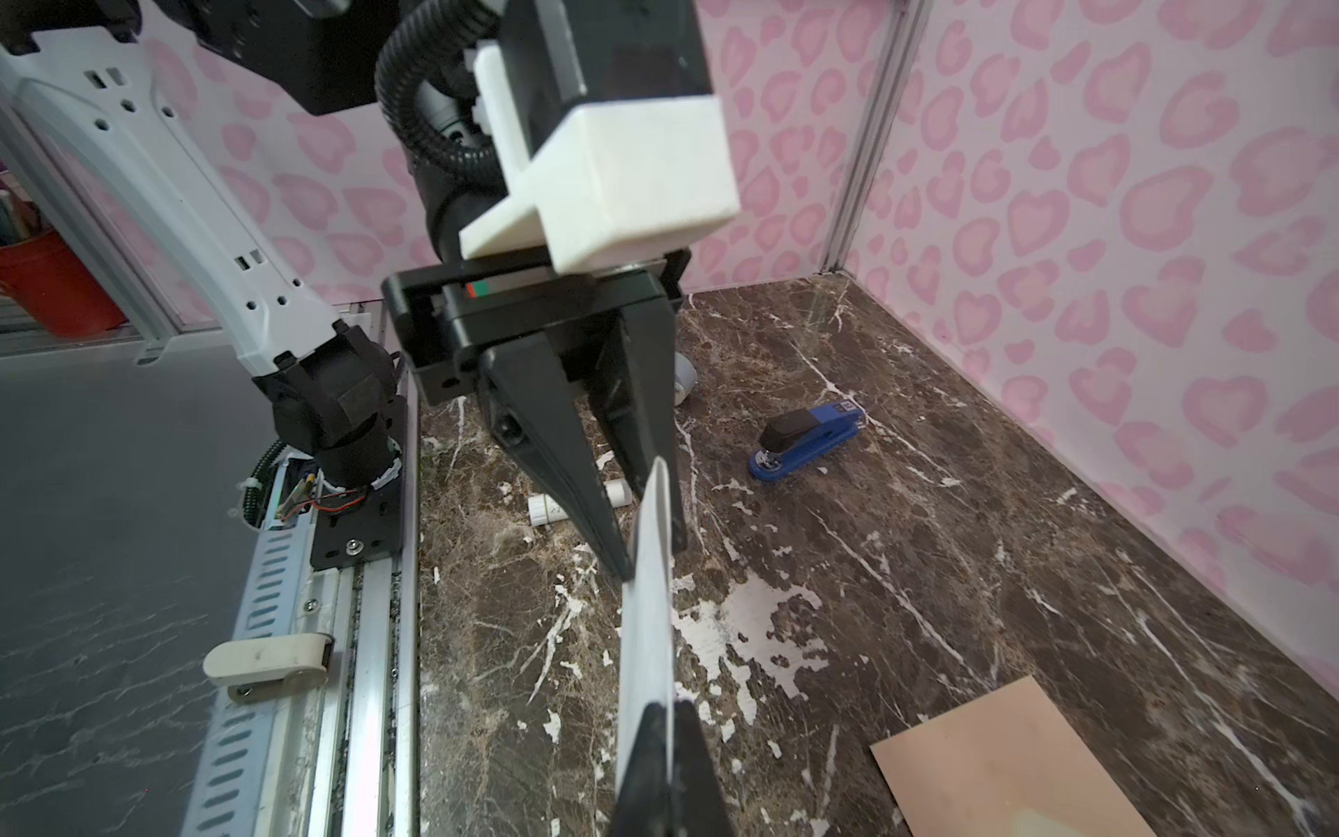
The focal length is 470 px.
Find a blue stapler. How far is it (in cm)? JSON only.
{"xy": [802, 434], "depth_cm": 49.1}
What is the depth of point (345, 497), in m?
0.437
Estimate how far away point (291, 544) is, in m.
0.414
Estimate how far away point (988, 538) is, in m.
0.475
